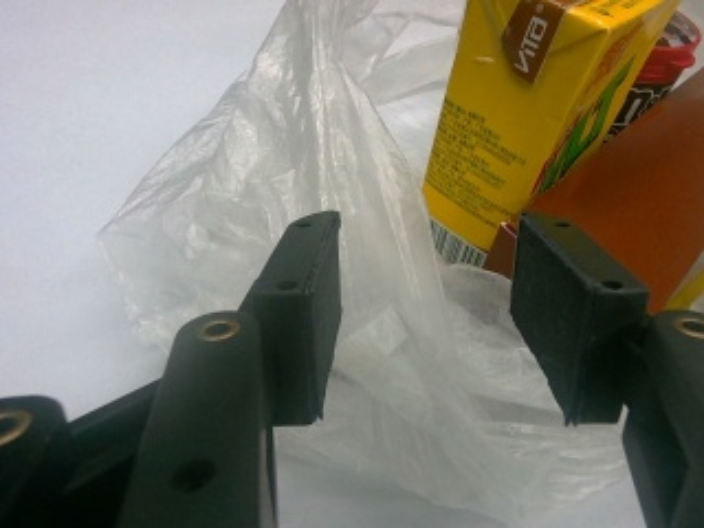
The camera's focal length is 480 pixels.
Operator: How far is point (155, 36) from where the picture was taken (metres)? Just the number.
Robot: 0.312
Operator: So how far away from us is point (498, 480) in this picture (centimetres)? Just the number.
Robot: 14.0
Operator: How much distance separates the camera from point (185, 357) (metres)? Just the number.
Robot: 0.070
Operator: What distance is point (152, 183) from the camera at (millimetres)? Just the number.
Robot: 176
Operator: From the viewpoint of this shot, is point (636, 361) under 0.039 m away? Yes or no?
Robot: no
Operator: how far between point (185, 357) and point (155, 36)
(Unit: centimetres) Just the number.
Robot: 30.4
